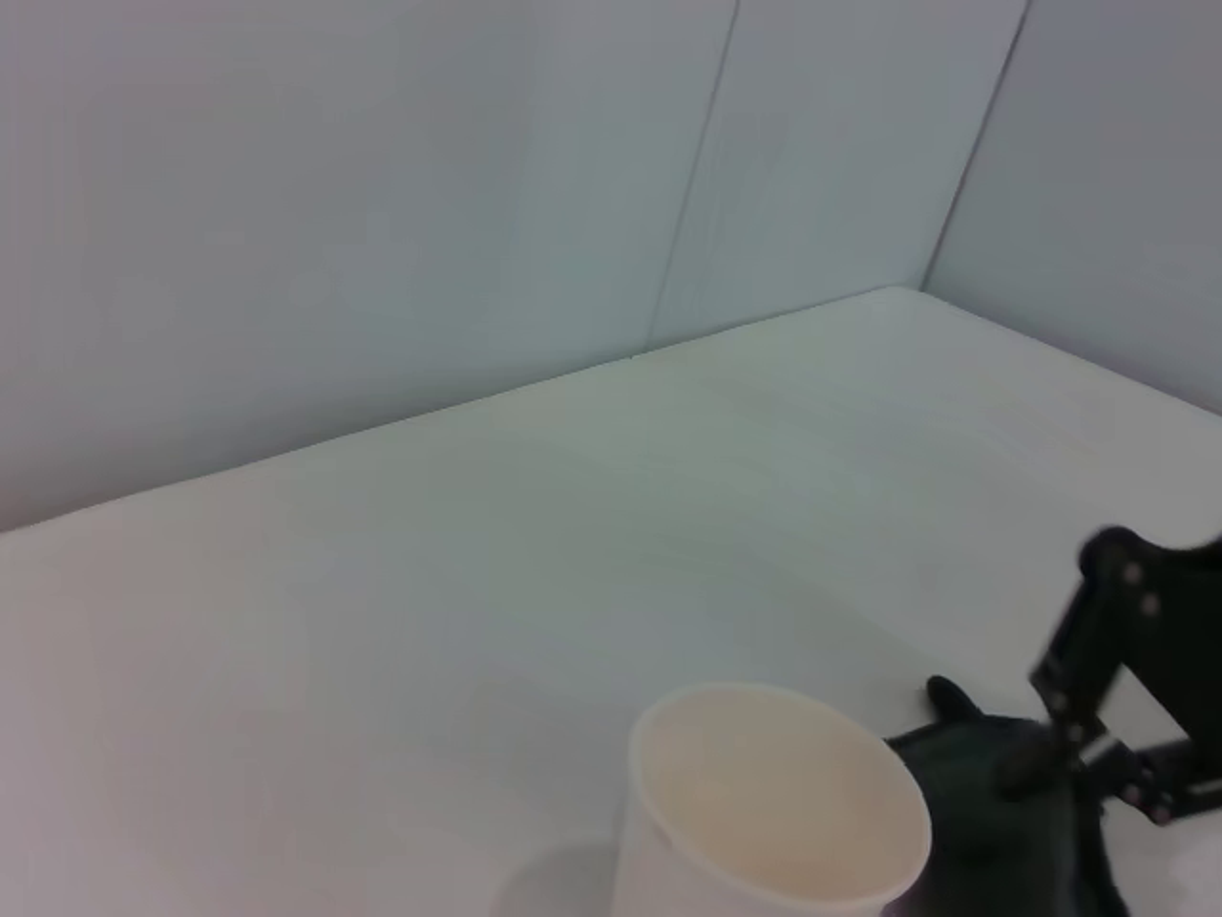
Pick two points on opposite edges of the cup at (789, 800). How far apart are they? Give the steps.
Actual span ≈ 7.3 cm
Endpoints: (631, 800), (923, 800)
Apparent span = 923 − 631 = 292 px
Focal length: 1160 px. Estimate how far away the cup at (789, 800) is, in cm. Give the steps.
Depth = focal length × actual span ÷ apparent span = 1160 × 7.3 ÷ 292 = 29.0 cm
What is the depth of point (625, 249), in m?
0.650
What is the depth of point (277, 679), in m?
0.390
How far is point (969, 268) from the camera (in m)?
0.948
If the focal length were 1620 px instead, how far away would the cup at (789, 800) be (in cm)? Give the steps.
Depth = focal length × actual span ÷ apparent span = 1620 × 7.3 ÷ 292 = 40.5 cm
